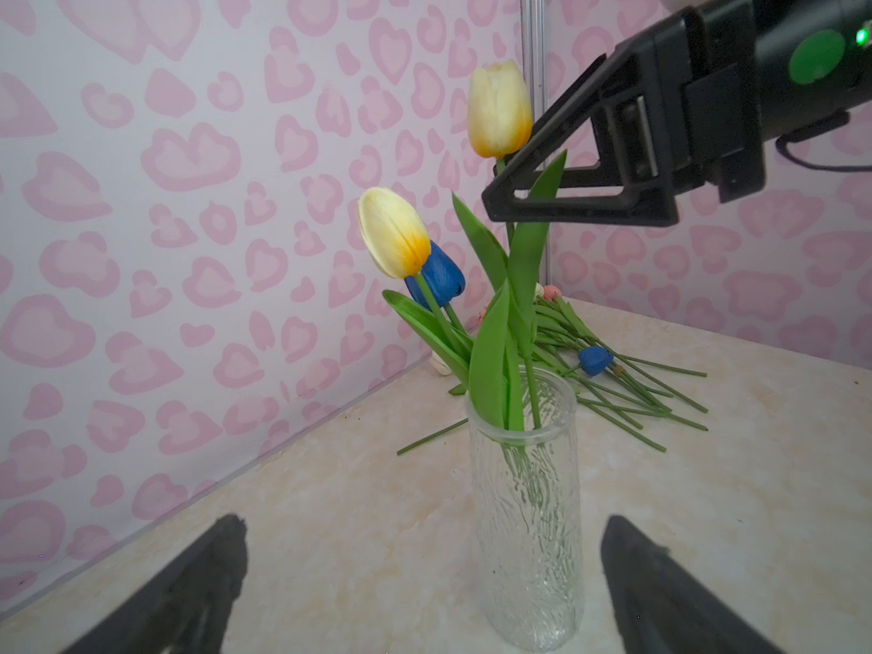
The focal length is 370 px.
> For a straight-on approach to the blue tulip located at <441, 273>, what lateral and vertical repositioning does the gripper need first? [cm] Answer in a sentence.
Move the gripper 1.6 cm to the right and 1.8 cm up.
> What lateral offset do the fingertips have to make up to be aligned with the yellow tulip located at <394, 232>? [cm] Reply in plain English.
1.0 cm to the left to line up with the yellow tulip located at <394, 232>.
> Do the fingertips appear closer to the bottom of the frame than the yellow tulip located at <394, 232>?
Yes.
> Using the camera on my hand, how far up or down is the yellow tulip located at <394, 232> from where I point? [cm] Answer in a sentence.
Nudge it 4.6 cm up.
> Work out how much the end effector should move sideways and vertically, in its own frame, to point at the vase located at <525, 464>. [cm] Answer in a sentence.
In the gripper's frame, pointing the fingers straight at the vase located at <525, 464> calls for a shift of 6.5 cm to the right and 7.7 cm down.
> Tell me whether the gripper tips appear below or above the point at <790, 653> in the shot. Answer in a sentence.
The gripper tips appear above the point at <790, 653> in the shot.
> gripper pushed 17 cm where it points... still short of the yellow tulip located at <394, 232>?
no
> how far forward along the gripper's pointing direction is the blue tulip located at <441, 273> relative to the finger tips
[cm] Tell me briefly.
14.3 cm or so.
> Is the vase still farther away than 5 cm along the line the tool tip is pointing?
yes
